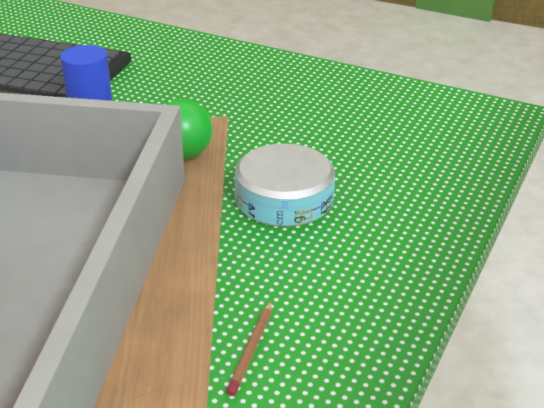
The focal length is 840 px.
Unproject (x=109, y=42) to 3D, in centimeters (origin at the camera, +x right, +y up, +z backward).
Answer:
(-19.3, 19.1, -100.2)

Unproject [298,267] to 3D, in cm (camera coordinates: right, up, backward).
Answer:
(2.1, -4.9, -65.9)

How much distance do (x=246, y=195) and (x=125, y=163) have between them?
0.385 ft

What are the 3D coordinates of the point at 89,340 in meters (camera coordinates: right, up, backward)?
(-0.112, -0.084, -0.517)

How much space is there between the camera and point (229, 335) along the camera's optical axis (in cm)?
59.6

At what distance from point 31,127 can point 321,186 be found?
0.26 metres

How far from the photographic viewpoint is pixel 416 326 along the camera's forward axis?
60.5 centimetres

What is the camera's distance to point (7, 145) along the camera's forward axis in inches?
29.28

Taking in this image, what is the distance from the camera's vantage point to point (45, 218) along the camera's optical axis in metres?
0.70

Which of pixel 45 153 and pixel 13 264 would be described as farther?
pixel 45 153

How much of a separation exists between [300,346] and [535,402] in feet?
4.17

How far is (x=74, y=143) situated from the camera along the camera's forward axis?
73.3 centimetres

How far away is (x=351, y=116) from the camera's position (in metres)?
0.86

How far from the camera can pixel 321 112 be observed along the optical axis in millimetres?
866

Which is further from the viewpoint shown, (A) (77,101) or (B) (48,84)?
(B) (48,84)

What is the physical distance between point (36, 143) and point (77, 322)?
28.9 cm

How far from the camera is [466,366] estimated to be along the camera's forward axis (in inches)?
70.54

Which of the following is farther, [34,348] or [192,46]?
[192,46]

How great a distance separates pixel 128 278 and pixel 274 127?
0.29m

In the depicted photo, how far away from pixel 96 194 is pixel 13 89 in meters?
0.21

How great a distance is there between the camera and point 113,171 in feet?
2.44

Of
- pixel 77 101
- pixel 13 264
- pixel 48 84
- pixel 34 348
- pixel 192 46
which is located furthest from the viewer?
pixel 192 46

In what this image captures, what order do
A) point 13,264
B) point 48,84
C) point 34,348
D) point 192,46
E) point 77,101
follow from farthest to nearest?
point 192,46, point 48,84, point 77,101, point 13,264, point 34,348
